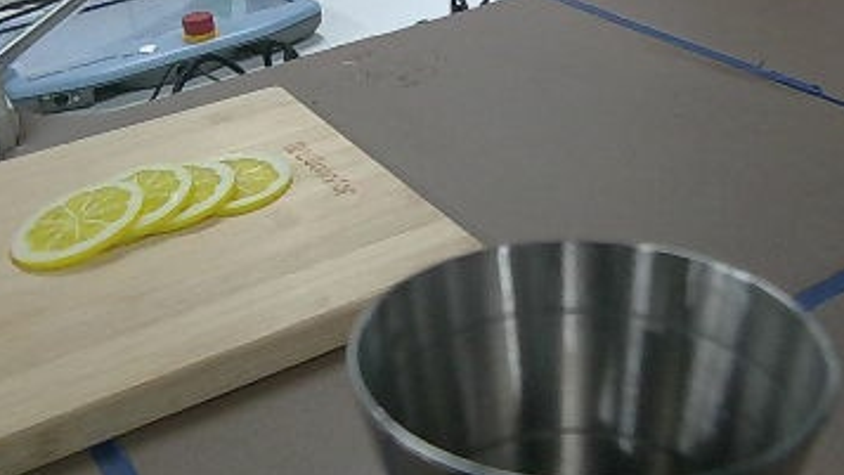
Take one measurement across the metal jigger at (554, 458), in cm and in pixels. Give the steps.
Physical size ≈ 3.9 cm
Endpoints: (384, 458), (802, 458)
Size in pixels = 802 − 384 = 418 px
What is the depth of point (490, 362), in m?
0.134
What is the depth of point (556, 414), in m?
0.137
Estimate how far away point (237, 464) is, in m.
0.363
